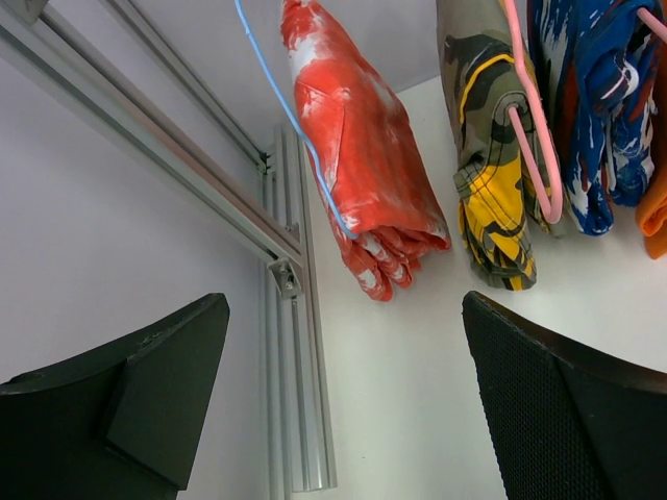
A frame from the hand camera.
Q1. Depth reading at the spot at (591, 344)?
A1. Approximately 43.0 centimeters.

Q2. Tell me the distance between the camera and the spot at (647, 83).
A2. Approximately 26.6 centimeters.

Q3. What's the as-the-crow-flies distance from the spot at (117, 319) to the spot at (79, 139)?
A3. Approximately 19.8 centimeters.

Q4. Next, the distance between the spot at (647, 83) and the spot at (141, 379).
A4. Approximately 33.5 centimeters.

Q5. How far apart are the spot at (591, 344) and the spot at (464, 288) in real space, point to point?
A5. Approximately 15.0 centimeters.

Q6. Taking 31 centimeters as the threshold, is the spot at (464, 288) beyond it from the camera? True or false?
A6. True.

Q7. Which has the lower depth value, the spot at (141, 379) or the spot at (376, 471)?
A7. The spot at (141, 379).

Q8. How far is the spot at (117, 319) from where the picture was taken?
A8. Approximately 40.8 centimeters.

